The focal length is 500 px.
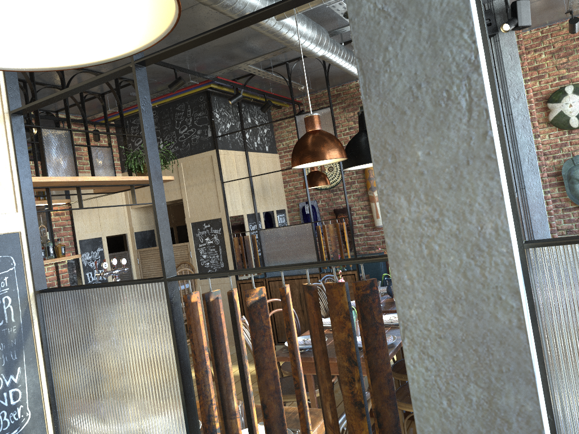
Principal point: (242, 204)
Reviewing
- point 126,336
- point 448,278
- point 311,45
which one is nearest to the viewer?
point 448,278

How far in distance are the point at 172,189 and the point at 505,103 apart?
161 inches

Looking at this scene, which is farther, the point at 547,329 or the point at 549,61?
the point at 549,61

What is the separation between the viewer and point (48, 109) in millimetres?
6236

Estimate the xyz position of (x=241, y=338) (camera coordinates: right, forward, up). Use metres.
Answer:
(0.00, 1.39, -0.37)

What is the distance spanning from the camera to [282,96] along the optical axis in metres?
7.11

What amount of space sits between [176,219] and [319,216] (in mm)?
2290

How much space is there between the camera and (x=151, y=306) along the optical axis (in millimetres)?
1541

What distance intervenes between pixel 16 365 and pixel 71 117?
5434 millimetres

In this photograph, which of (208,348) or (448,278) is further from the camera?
(208,348)

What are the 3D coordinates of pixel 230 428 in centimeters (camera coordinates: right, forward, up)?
(-3, 141, -64)

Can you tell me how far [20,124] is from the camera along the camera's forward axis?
6.09 feet

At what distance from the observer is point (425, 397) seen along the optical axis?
992 millimetres

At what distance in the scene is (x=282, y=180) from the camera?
7.89 m

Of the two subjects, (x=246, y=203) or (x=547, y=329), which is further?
(x=246, y=203)

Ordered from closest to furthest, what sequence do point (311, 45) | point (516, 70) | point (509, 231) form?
1. point (509, 231)
2. point (311, 45)
3. point (516, 70)

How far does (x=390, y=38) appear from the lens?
3.25 ft

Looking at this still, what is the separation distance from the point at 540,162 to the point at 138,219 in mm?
5249

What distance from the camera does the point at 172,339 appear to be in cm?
149

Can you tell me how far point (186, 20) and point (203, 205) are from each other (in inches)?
110

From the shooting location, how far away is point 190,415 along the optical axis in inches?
58.5

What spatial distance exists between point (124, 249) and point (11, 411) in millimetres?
5485

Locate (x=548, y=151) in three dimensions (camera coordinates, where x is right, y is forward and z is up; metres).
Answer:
(3.70, 6.03, 0.63)
